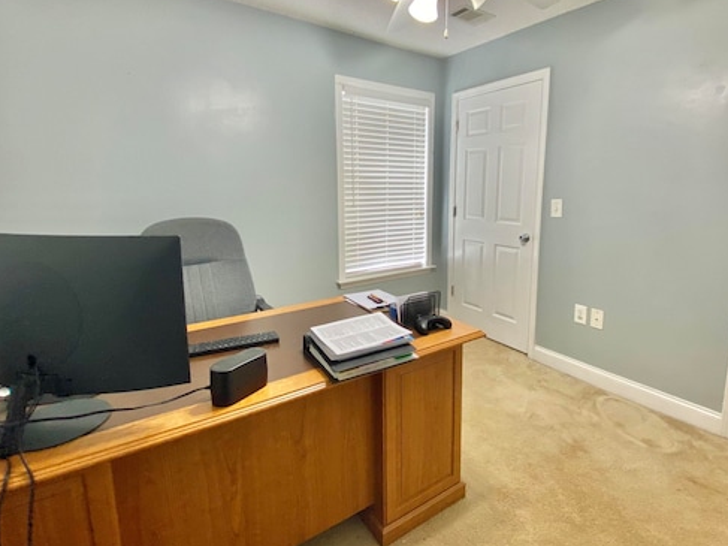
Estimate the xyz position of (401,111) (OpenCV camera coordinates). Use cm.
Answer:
(32, -133, 313)

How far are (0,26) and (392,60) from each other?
224 cm

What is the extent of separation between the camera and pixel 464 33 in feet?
8.73

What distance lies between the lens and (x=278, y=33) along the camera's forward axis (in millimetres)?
2523

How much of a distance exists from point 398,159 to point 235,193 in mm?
1339

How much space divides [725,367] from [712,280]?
1.47 feet

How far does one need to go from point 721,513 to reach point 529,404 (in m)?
0.93

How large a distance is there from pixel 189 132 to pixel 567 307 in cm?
265

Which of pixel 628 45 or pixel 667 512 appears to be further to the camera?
pixel 628 45

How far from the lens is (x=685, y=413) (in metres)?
2.07

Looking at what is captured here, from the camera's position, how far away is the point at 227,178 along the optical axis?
2.56 metres

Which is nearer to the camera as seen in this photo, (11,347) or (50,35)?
(11,347)

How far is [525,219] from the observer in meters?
2.75

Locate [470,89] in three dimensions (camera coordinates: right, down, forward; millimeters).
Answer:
(866, -1493, 3010)

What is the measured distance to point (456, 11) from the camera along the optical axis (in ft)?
7.58

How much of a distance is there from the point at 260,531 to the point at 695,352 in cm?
224

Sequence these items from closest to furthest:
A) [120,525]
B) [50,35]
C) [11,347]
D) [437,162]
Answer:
1. [11,347]
2. [120,525]
3. [50,35]
4. [437,162]

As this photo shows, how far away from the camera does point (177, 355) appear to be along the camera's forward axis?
0.93 metres

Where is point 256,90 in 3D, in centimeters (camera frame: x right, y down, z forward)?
(-68, -119, 253)

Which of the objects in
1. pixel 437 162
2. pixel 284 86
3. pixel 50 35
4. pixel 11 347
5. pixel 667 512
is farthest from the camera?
pixel 437 162

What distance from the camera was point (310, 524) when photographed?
146cm

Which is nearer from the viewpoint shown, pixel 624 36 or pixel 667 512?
pixel 667 512

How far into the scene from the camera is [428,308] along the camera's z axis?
1.49 m
